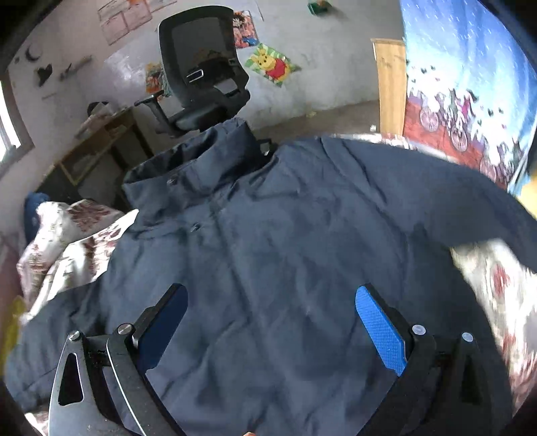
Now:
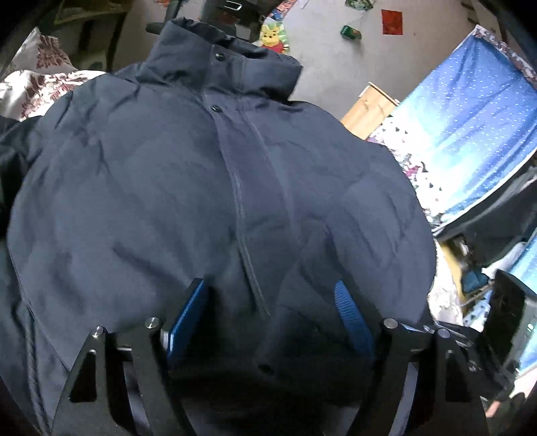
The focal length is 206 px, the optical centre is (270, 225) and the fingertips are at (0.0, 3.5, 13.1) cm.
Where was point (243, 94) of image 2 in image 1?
[213, 191]
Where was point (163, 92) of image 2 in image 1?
[155, 240]
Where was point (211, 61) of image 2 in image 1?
[170, 189]
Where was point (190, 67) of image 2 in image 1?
[161, 203]
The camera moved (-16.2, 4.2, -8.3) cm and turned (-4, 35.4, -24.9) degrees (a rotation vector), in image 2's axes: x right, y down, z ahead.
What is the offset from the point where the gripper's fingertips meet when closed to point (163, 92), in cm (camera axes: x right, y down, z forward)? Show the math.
Match in image 1: (155, 240)
Lens distortion: too large to triangulate
Depth by eye ≈ 17.7 cm
Right of the camera ≈ -12.4 cm
Down from the camera ≈ -15.4 cm
Offset = (right, down, depth) − fingertips = (-12.4, -15.4, 17.7) − (0.0, 3.5, 13.1) = (-12.4, -18.9, 4.6) cm
Between the fingers? no
